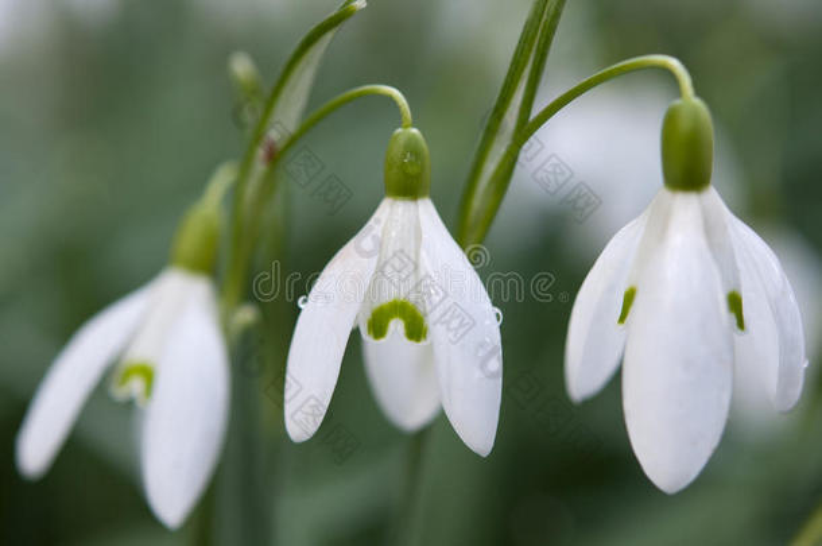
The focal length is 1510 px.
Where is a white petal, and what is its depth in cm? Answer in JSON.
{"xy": [677, 353], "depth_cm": 11.6}
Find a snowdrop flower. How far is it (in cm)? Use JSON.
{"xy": [685, 313], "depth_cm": 11.7}
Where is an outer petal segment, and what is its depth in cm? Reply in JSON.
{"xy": [462, 335], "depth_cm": 12.0}
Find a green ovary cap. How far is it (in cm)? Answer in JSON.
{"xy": [687, 146], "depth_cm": 12.4}
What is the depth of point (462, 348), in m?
0.120
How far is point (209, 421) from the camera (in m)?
0.143
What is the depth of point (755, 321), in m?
0.125
